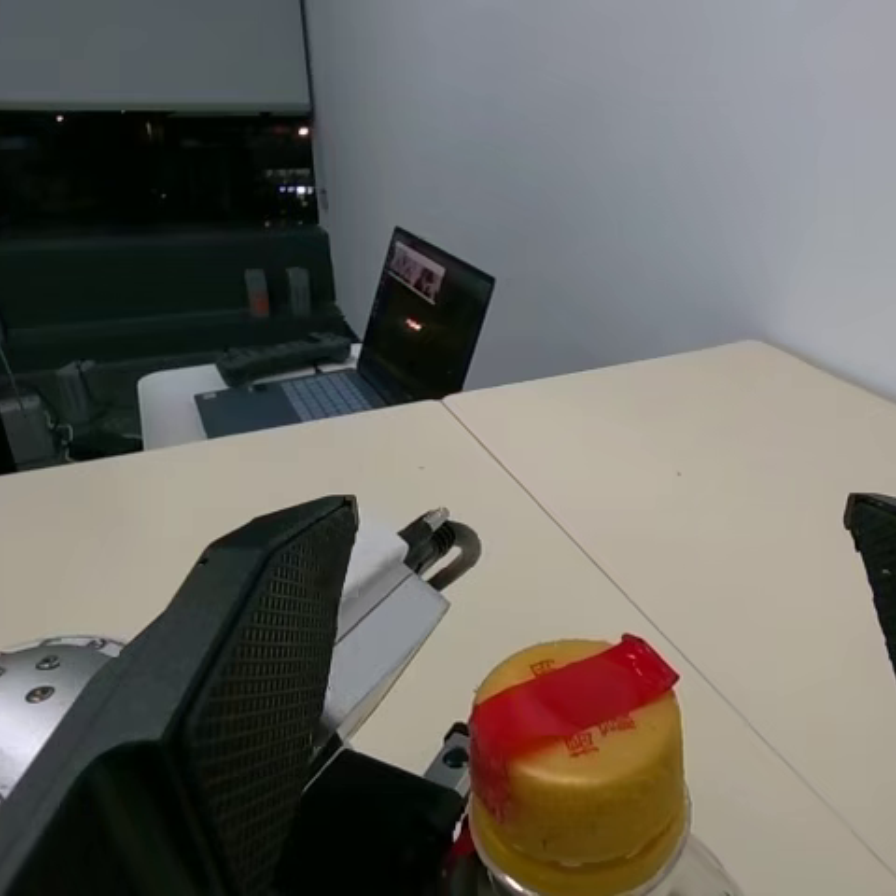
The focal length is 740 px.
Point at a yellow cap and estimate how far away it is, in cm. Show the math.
Location: (575, 756)
Edge pixels: (473, 765), (682, 765)
Apparent size = 682 - 473 = 209 px
True size ≈ 3.0 cm
Depth = focal length · true size / apparent size = 740 · 3.0 / 209 = 10.6 cm
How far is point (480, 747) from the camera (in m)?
0.103
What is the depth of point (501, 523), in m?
0.507
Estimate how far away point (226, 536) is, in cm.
8.2
